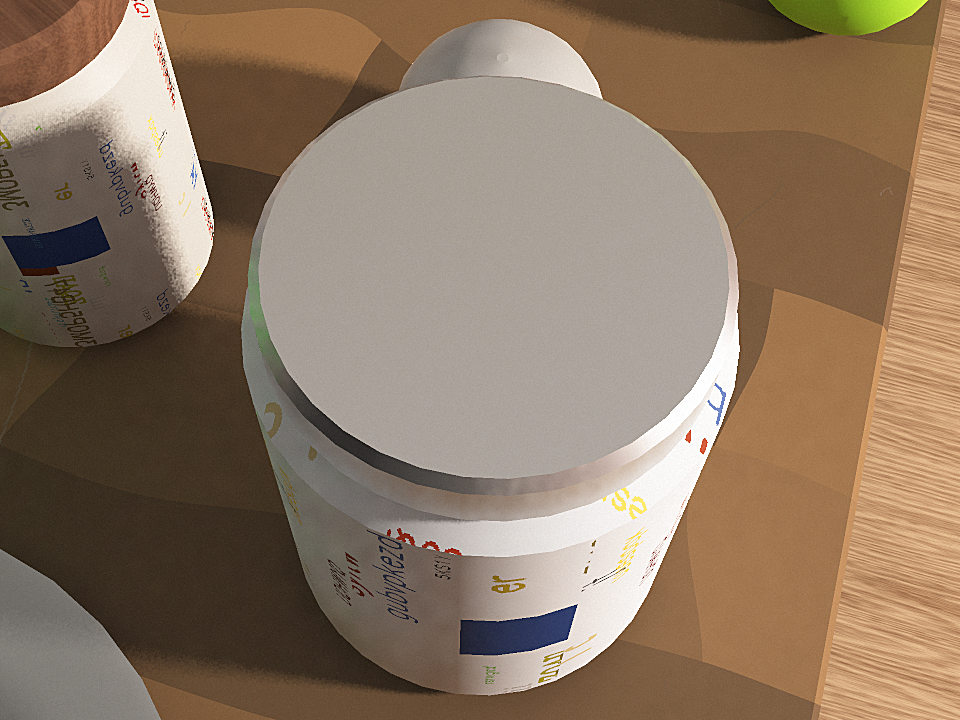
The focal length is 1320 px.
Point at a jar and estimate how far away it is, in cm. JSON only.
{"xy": [488, 372], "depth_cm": 21.0}
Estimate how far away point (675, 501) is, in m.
0.235
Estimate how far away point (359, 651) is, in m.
0.304
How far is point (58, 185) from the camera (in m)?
0.282
